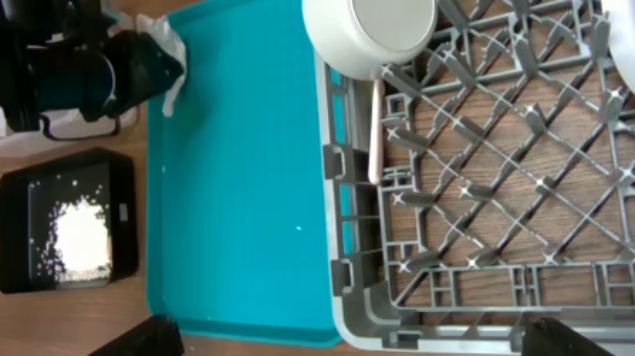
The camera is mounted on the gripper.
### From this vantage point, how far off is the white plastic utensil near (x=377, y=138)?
0.433 m

